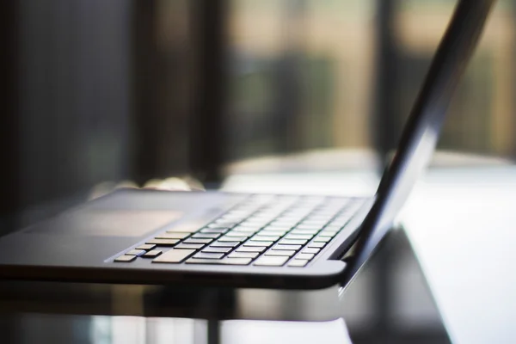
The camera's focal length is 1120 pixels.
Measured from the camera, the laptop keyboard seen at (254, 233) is 70.7 cm away.
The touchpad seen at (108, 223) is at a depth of 76.2 cm.
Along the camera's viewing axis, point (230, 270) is 62.0 cm out.
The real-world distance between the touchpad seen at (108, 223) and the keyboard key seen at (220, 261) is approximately 14.8 cm.
